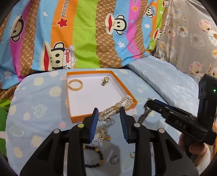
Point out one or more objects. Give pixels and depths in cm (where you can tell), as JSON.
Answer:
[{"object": "striped monkey-print blanket", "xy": [84, 33], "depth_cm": 41.1}, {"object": "orange box", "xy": [75, 117], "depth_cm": 17.8}, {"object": "gold bangle", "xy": [75, 84]}, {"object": "silver ring", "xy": [114, 160]}, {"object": "pearl bracelet", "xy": [116, 109]}, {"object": "black bead bracelet", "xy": [97, 158]}]

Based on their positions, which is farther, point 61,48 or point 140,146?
point 61,48

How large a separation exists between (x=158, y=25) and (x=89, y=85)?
3.639ft

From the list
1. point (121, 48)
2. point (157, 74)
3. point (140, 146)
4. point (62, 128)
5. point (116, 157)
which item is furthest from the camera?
point (121, 48)

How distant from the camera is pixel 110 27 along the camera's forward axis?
49.5 cm

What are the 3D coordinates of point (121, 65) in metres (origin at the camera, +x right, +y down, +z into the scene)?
(0.082, -0.148, 0.517)

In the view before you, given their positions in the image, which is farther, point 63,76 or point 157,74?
point 157,74

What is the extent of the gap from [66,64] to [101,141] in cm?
40.1

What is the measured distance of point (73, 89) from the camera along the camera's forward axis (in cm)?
27.7

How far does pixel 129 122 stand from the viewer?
8.0 centimetres

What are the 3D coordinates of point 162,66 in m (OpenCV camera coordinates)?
(0.583, -0.237, 0.737)

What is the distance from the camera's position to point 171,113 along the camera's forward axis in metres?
0.094

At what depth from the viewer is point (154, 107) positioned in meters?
0.150

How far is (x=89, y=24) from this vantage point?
1.345ft

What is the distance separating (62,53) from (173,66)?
1212 millimetres

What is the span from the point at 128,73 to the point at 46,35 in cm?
52.8

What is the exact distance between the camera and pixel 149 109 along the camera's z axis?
16.7cm

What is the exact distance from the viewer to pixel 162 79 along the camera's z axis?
47.6cm
